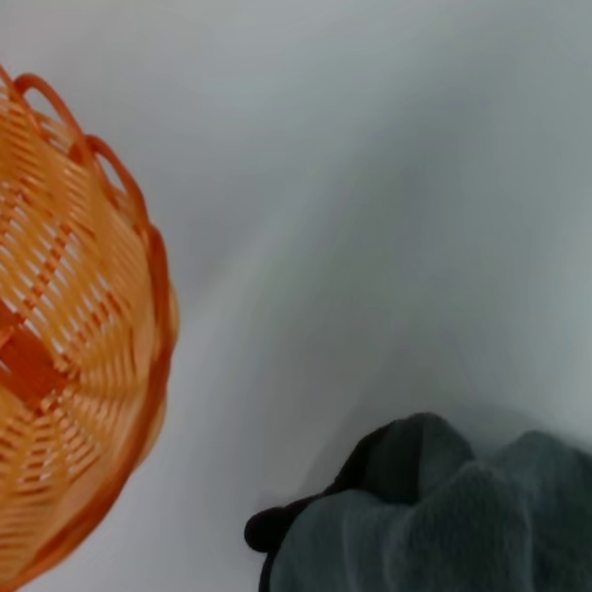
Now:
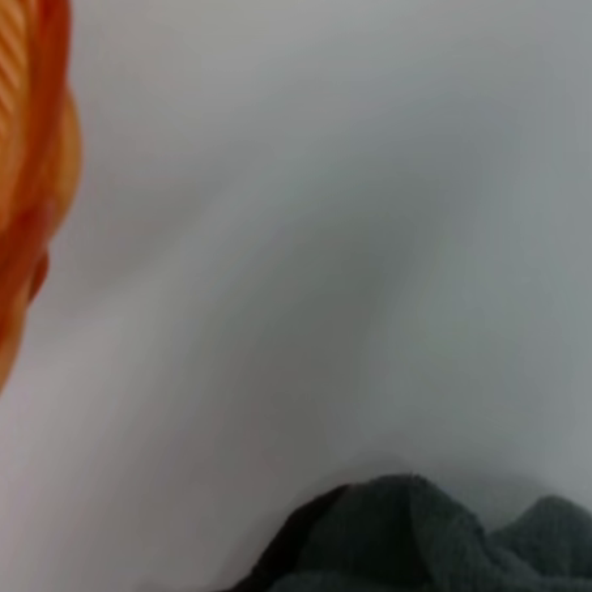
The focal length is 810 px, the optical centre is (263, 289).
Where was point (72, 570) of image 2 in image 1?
[209, 495]
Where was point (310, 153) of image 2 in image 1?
[327, 195]
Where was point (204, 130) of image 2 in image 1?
[251, 189]
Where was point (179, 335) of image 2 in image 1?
[255, 335]
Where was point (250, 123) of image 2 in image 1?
[282, 179]
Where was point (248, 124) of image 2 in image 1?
[281, 180]
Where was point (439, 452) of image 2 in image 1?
[442, 392]
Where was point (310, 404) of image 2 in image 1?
[349, 370]
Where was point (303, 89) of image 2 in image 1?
[316, 149]
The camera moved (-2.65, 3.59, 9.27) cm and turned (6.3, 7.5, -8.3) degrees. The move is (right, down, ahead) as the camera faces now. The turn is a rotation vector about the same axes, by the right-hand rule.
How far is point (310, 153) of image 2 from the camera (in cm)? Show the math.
Same point in image 1: (327, 195)
Lens distortion: small
Corrected for the turn = (327, 195) rotated by (-6.3, -7.5, 8.3) degrees = (227, 287)
Parallax in y = 287 − 153 = 134 px
Pixels from centre = 287 − 289 = -2 px
Depth = (focal length × move down − pixels from centre × move ahead) / parallax = (810 × 3.59 − (-2) × 9.27) / 134 = (2907.9 − (-18.54)) / 134 = 2926.44 / 134 = 21.8 cm
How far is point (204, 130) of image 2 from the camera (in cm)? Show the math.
Same point in image 1: (251, 189)
Lens distortion: small
Corrected for the turn = (251, 189) rotated by (-6.3, -7.5, 8.3) degrees = (153, 269)
Parallax in y = 269 − 130 = 139 px
Pixels from centre = 269 − 289 = -20 px
Depth = (focal length × move down − pixels from centre × move ahead) / parallax = (810 × 3.59 − (-20) × 9.27) / 139 = (2907.9 − (-185.4)) / 139 = 3093.3 / 139 = 22.3 cm
